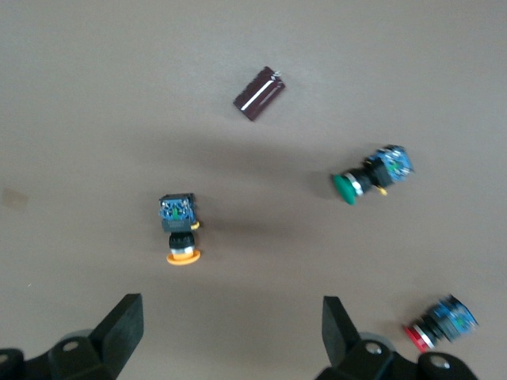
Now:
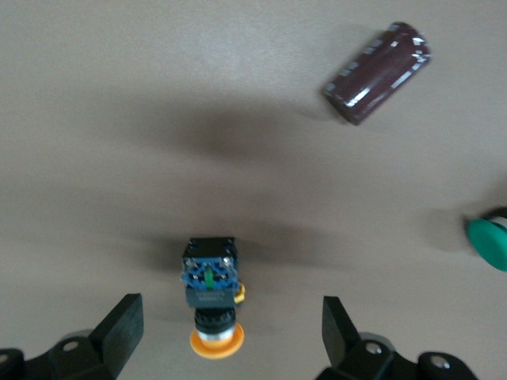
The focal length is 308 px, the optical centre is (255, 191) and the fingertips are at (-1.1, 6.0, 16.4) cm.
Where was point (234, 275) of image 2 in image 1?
[189, 211]
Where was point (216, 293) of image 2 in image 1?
[179, 222]
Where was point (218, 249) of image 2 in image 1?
[180, 196]
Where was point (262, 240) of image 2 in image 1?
[209, 194]
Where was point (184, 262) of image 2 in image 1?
[161, 203]
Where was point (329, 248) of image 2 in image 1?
[251, 199]
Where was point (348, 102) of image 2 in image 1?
[241, 108]
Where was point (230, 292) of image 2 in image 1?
[188, 221]
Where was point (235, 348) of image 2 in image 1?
[194, 259]
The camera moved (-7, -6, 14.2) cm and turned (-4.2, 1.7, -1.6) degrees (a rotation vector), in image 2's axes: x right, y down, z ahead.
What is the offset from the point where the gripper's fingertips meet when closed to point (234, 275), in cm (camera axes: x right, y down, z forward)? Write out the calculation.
In image 1: (189, 211)
Lens distortion: small
Corrected for the turn = (189, 211) rotated by (4.2, -1.7, 1.6) degrees = (179, 186)
Parallax in y = 186 − 275 = -89 px
Pixels from centre = 186 − 191 = -5 px
Depth = (focal length × move down − pixels from centre × move ahead) ÷ parallax = (308 × (-6) − (-5) × 14.2) ÷ (-89) = (-1848 − (-71)) ÷ (-89) = -1777 ÷ (-89) = 20.0 cm
Right of the camera = (x − centre x) × depth ÷ focal length = (234 − 255) × 20.0 ÷ 308 = -1.4 cm
Down from the camera = (y − centre y) × depth ÷ focal length = (275 − 191) × 20.0 ÷ 308 = 5.5 cm
From the fingertips = (right, down, depth) − fingertips = (-1.4, 5.5, 20.0) − (-1.1, 6.0, 16.4) = (-0.3, -0.5, 3.6) cm
Between the fingers? no
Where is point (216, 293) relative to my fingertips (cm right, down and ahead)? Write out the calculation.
In image 1: (179, 222)
Lens distortion: small
Corrected for the turn = (179, 222) rotated by (4.2, -1.7, 1.6) degrees = (169, 197)
Parallax in y = 197 − 293 = -96 px
Pixels from centre = 197 − 191 = 6 px
Depth = (focal length × move down − pixels from centre × move ahead) ÷ parallax = (308 × (-6) − 6 × 14.2) ÷ (-96) = (-1848 − 85.2) ÷ (-96) = -1933.2 ÷ (-96) = 20.1 cm
Right of the camera = (x − centre x) × depth ÷ focal length = (216 − 255) × 20.1 ÷ 308 = -2.5 cm
Down from the camera = (y − centre y) × depth ÷ focal length = (293 − 191) × 20.1 ÷ 308 = 6.7 cm
From the fingertips = (right, down, depth) − fingertips = (-2.5, 6.7, 20.1) − (-1.1, 6.0, 16.4) = (-1.4, 0.7, 3.7) cm
Between the fingers? no
